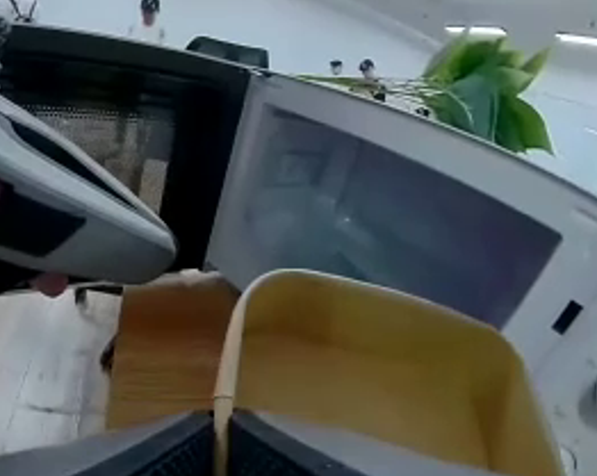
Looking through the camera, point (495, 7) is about 4408mm away.
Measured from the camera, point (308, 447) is 82mm away.
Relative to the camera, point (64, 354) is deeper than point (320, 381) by 865mm.
